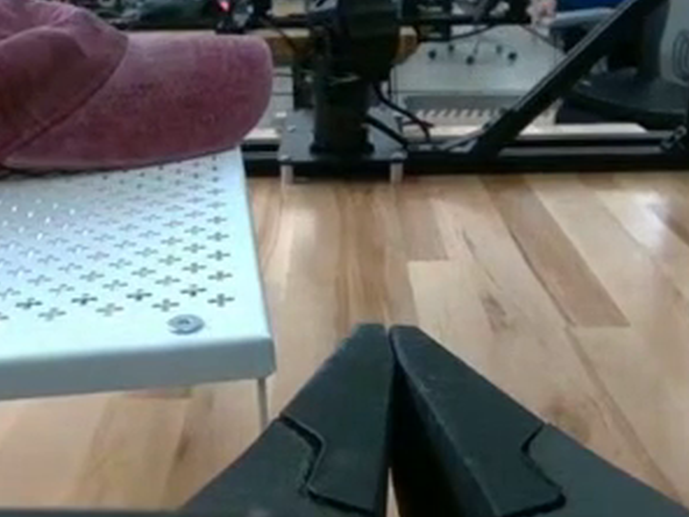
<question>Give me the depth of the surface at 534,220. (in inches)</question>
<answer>The depth is 24.6 in.</answer>
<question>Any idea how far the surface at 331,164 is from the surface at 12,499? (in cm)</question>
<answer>Roughly 44.8 cm in a straight line.</answer>
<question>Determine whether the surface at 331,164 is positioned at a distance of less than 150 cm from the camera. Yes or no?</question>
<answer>Yes</answer>
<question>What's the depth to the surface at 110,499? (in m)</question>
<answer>Looks like 0.335 m.</answer>
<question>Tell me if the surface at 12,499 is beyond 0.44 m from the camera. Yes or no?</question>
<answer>No</answer>
